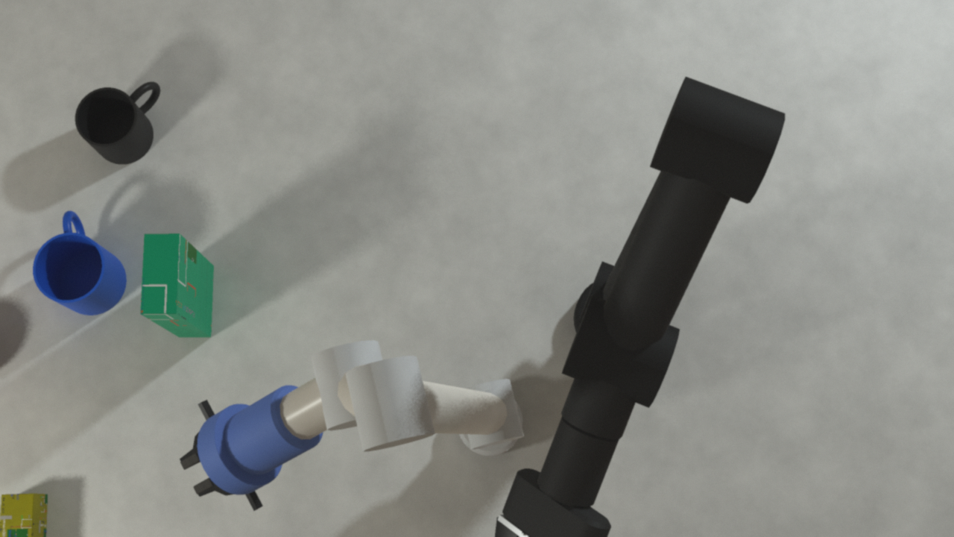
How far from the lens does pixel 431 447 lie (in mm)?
1455

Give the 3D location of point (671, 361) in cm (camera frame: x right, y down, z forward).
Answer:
(23.6, 11.2, 147.5)

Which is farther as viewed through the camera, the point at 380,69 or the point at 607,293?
the point at 380,69

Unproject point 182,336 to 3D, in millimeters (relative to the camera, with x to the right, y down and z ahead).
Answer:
(-357, 83, 1474)

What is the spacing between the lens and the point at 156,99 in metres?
1.516

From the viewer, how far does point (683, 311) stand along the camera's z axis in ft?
4.878

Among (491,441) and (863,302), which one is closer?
(491,441)

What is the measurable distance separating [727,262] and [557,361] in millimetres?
243

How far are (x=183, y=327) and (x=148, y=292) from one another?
102 mm

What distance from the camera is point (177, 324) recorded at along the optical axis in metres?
1.378

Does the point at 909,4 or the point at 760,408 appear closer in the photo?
the point at 760,408

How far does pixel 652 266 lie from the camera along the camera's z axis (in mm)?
961

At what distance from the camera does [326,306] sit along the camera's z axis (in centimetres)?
148.9

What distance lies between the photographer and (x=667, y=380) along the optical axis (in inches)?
57.88

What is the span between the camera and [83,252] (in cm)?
149.9

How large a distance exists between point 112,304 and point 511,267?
19.24 inches

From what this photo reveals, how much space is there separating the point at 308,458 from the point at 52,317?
14.20 inches
